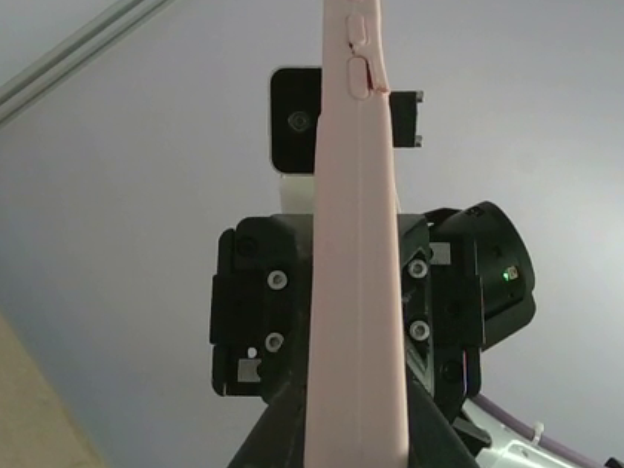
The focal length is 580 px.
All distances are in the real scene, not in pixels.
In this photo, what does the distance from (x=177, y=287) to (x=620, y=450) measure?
623 mm

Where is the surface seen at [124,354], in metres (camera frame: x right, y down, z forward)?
(-0.244, 0.156, 0.776)

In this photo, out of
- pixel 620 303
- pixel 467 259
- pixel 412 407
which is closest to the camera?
pixel 412 407

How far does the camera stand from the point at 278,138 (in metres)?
0.224

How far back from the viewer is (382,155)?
0.088 m

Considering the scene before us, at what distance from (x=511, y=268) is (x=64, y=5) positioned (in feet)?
2.122

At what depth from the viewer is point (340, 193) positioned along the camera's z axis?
8.5 centimetres

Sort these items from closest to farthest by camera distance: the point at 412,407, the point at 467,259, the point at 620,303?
the point at 412,407 < the point at 467,259 < the point at 620,303

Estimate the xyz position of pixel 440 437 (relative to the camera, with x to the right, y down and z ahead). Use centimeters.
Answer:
(1.6, 2.5, 7.1)

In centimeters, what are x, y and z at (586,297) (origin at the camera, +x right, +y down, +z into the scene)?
(36.7, 8.5, 75.9)

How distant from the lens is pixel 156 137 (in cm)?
78.2

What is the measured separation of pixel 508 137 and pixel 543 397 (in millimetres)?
349

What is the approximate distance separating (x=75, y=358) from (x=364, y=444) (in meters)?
0.790

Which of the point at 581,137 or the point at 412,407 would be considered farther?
the point at 581,137

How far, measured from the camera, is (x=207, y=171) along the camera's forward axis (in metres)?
0.780

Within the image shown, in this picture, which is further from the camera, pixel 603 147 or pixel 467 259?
pixel 603 147

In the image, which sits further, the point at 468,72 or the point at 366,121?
the point at 468,72

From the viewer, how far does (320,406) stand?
6.7cm

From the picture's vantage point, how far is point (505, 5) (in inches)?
30.33

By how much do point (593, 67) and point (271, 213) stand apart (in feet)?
1.587

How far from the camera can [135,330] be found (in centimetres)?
77.7

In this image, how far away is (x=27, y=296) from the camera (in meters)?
0.781

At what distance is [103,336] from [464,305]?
0.653 m
